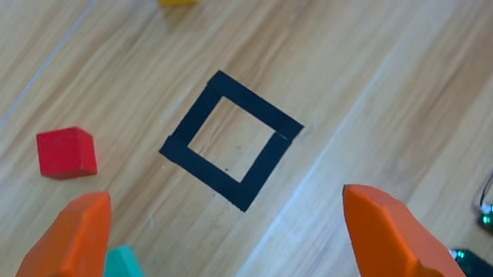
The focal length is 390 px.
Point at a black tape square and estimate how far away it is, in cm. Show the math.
Location: (242, 192)
Endpoints: (189, 110), (273, 168)
Size in the image = sqrt((273 - 189)^2 + (168 - 110)^2) = 102 px
Actual size ≈ 10.1 cm
Depth = focal length * actual size / size in the image = 390 * 10.1 / 102 = 38.6 cm
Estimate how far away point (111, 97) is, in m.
0.398
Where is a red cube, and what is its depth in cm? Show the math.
Location: (66, 149)
Endpoints: (39, 158), (93, 149)
Size in the image = sqrt((93 - 39)^2 + (158 - 149)^2) = 55 px
Actual size ≈ 5.0 cm
Depth = focal length * actual size / size in the image = 390 * 5.0 / 55 = 35.5 cm
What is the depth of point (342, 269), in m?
0.362
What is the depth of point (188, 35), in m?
0.400
